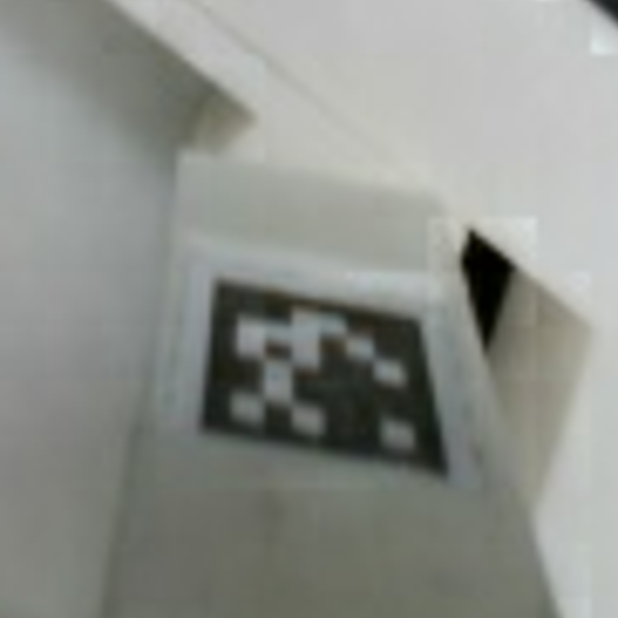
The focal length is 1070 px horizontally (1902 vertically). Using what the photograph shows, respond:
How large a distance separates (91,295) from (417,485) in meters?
0.089

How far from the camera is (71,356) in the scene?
0.163 meters

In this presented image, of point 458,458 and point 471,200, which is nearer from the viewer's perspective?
point 458,458

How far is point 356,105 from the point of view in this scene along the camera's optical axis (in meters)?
0.132

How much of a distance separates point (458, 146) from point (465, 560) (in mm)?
61

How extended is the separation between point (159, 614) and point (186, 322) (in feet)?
0.095

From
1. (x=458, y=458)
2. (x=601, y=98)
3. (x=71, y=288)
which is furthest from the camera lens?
(x=71, y=288)

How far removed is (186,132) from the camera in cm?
15.8

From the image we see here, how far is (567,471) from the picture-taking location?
14.4 centimetres

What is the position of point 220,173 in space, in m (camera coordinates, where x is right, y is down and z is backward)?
(-0.010, -0.009, -0.120)

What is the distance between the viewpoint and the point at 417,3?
0.130m

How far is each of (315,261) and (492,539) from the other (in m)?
0.033

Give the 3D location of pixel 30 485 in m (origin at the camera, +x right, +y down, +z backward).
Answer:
(-0.043, 0.015, -0.166)

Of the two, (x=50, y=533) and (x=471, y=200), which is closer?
(x=471, y=200)

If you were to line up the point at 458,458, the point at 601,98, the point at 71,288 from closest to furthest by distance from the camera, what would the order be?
the point at 458,458
the point at 601,98
the point at 71,288

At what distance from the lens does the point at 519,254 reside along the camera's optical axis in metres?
0.138

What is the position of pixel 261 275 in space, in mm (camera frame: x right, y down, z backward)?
(-5, -2, -104)

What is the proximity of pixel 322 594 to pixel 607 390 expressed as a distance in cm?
8.0

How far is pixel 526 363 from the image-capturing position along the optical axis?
15.6 cm

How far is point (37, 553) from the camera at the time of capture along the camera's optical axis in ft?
0.553

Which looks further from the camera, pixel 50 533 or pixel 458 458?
pixel 50 533

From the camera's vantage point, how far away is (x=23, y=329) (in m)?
0.162
